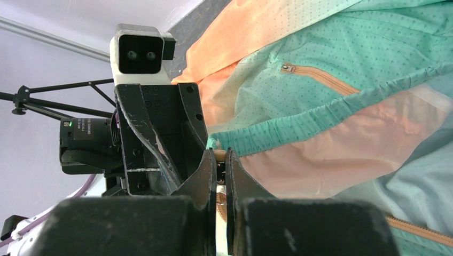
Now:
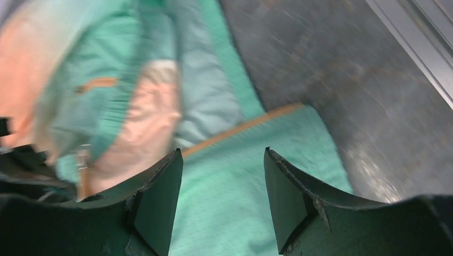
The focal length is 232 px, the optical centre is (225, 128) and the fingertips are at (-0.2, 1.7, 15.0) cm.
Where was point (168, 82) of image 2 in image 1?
[417, 122]
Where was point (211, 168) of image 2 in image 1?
out of view
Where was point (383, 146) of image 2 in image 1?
out of view
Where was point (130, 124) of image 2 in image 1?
[327, 138]
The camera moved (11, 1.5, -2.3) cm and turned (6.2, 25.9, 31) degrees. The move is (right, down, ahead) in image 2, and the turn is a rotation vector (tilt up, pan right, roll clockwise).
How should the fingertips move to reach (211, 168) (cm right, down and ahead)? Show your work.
Match in image 1: out of view, so can't triangulate
Depth by eye ≈ 23.3 cm
Right of the camera = (x − centre x) × depth ÷ focal length = (211 − 225) × 23.3 ÷ 232 = -1.4 cm
Down from the camera = (y − centre y) × depth ÷ focal length = (168 − 128) × 23.3 ÷ 232 = 4.0 cm
Offset = (right, down, depth) − fingertips = (-1.4, 4.0, 23.3) − (-0.2, 1.7, 15.0) = (-1.2, 2.3, 8.3) cm
Between the fingers? no
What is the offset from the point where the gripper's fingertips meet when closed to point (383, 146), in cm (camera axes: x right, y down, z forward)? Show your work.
Match in image 1: out of view, so can't triangulate
Depth by eye ≈ 17.9 cm
Right of the camera ≈ 12.4 cm
Down from the camera ≈ 1.4 cm
Offset = (right, down, depth) − fingertips = (12.4, 1.4, 17.9) − (-0.2, 1.7, 15.0) = (12.6, -0.3, 2.9) cm
Between the fingers? no
